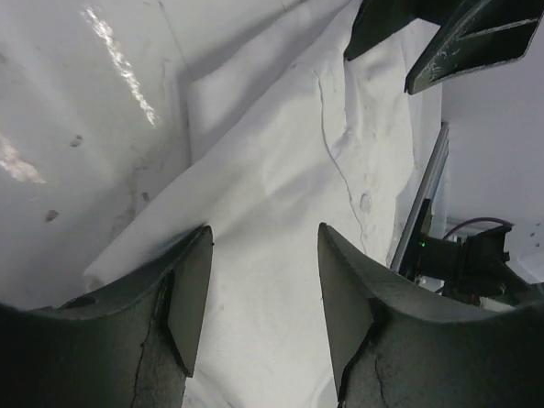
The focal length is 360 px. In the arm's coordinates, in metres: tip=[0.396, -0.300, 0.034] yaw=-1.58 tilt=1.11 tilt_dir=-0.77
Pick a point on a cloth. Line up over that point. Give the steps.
Cloth: pixel (316, 153)
Going straight down, the gripper lands at: (230, 227)
Offset right in the picture ~ 0.063 m
Offset up in the picture ~ 0.030 m
Picture right, in the arm's axes = (cos(yaw), sin(yaw)) = (cos(-1.58), sin(-1.58)) = (-0.009, -1.000)
Picture up, in the arm's axes = (-sin(yaw), cos(yaw)) = (1.000, -0.009)
Move = offset right * picture right + offset up * picture up = 0.063 * (-0.009, -1.000) + 0.030 * (1.000, -0.009) = (0.029, -0.063) m
Target = tip + move = (0.396, -0.300) + (0.029, -0.063) = (0.425, -0.363) m
Distance to move = sqrt(0.029**2 + (-0.063)**2) = 0.069 m
Lined up already (within 0.02 m)? 0.069 >= 0.02, so no
